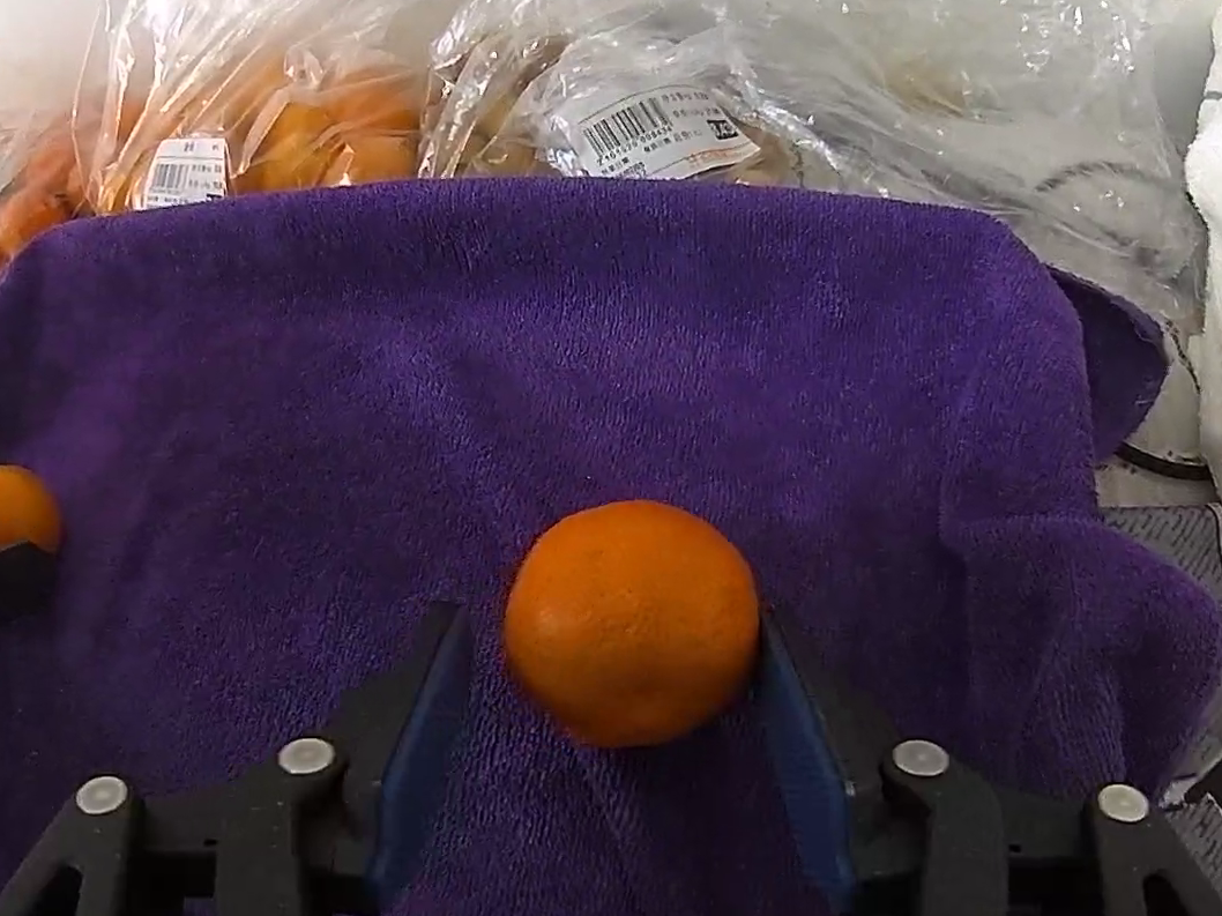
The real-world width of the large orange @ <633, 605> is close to 4.0 cm.
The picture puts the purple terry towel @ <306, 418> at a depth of 17.6 cm.
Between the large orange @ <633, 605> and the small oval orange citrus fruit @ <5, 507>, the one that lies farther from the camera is the small oval orange citrus fruit.
